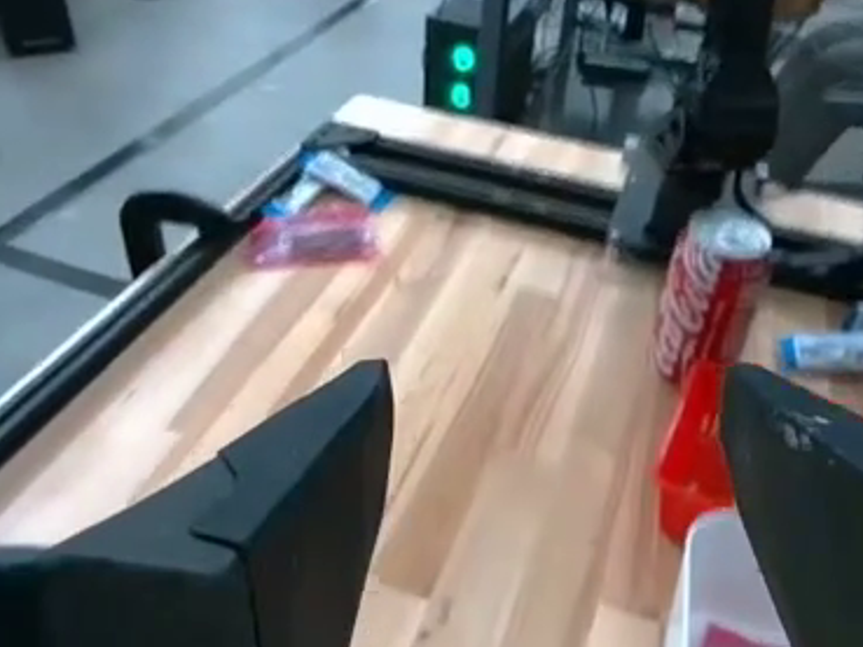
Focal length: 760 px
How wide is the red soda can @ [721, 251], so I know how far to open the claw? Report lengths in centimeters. 6.3 centimeters
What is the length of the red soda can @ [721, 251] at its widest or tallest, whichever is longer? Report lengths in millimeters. 130 millimeters
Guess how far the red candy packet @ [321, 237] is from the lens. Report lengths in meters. 0.666 meters
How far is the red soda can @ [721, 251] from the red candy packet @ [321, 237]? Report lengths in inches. 13.7 inches
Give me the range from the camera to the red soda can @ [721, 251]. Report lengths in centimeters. 48.7 centimeters
